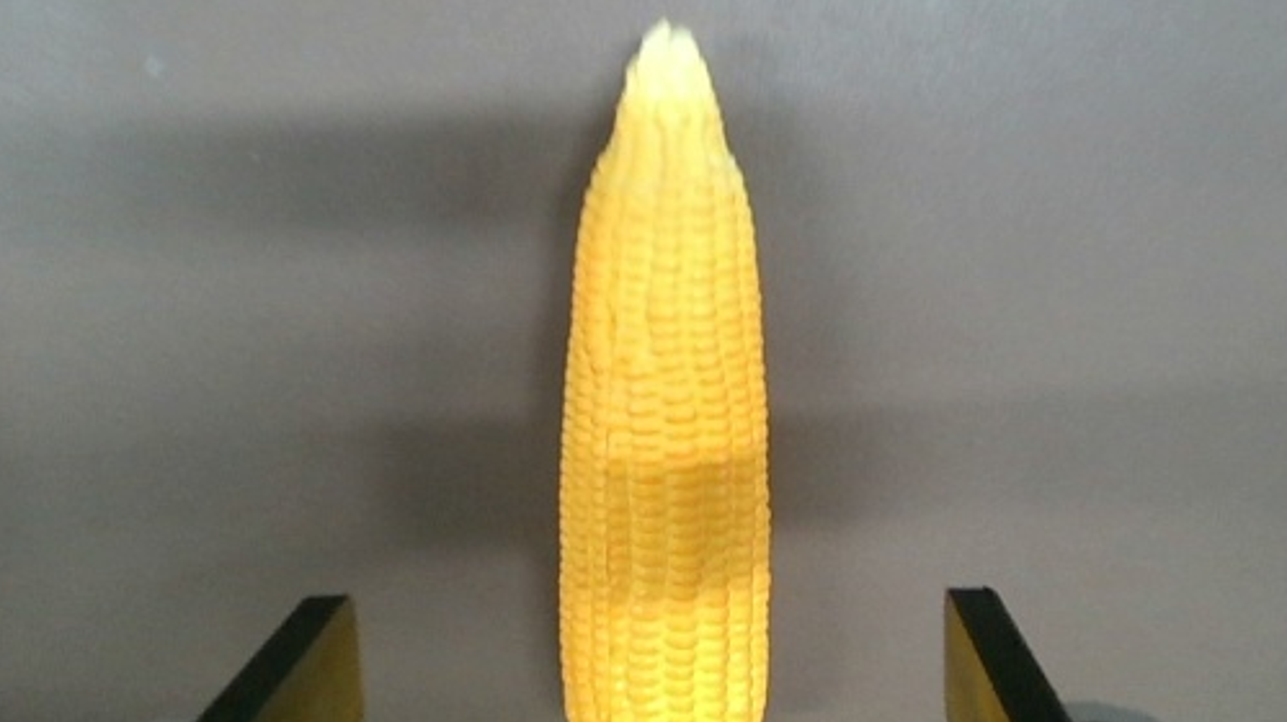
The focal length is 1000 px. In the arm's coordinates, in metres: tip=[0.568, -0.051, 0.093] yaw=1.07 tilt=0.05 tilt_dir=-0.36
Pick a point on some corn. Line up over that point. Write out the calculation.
Corn: at (666, 514)
Going straight down, the gripper lands at: (666, 484)
Gap right in the picture ≈ 0.000 m
Gap up in the picture ≈ -0.007 m
Picture right, in the arm's axes = (cos(yaw), sin(yaw)) = (cos(1.07), sin(1.07)) = (0.480, 0.877)
Picture up, in the arm's axes = (-sin(yaw), cos(yaw)) = (-0.877, 0.480)
Move = gap right × picture right + gap up × picture up = 0.000 × (0.480, 0.877) + (-0.007) × (-0.877, 0.480) = (0.006, -0.003) m
Goal = tip + move = (0.568, -0.051) + (0.006, -0.003) = (0.574, -0.054) m
Length of the move = √(0.006² + (-0.003)²) = 0.007 m
Lined up already (within 0.02 m)? 0.007 < 0.02, so yes
